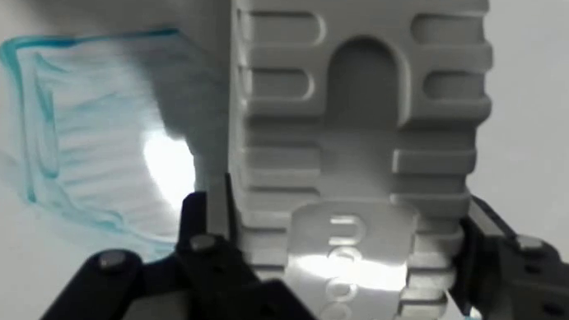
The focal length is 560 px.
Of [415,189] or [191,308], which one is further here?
[415,189]

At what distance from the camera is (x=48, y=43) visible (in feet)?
0.499

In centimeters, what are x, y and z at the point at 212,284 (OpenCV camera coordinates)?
(-1.4, 2.3, 10.7)

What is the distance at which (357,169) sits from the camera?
137 millimetres

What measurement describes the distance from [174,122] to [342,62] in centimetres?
6.7

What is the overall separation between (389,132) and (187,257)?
55 mm

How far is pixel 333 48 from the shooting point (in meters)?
0.126

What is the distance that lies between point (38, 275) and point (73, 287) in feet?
0.321

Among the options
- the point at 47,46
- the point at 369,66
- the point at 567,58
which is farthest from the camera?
the point at 567,58

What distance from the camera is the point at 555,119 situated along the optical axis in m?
0.211

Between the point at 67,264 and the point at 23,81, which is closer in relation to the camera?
the point at 23,81

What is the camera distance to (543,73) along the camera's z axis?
7.85 inches

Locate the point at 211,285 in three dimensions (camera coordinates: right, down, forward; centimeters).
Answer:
(-1.4, 2.4, 10.6)

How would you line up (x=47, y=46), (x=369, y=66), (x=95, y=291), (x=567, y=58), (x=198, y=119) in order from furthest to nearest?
(x=567, y=58), (x=198, y=119), (x=47, y=46), (x=369, y=66), (x=95, y=291)

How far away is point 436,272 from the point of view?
15.0 centimetres

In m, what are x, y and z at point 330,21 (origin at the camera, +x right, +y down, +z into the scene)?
(0.010, -0.031, 0.126)

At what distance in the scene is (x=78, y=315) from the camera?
0.098 metres

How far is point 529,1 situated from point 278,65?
0.101m

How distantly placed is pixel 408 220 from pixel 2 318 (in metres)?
0.148

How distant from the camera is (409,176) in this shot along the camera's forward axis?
13.9 centimetres

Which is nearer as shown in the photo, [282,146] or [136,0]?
[282,146]

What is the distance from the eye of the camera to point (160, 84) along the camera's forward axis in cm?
16.7
